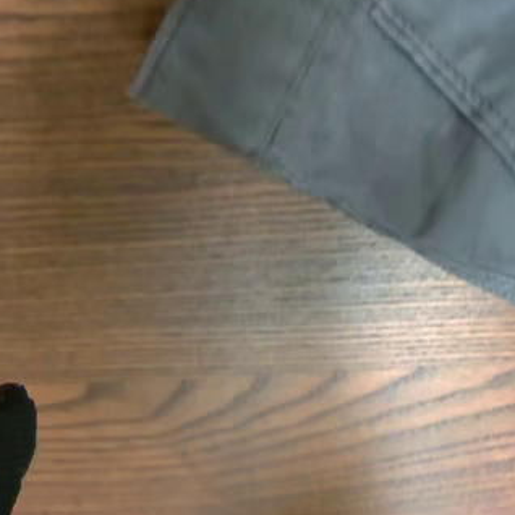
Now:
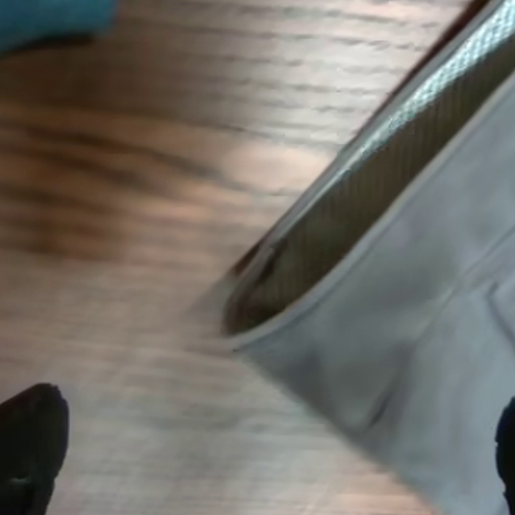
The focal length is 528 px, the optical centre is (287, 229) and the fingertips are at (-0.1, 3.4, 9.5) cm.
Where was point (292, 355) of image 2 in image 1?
[174, 97]
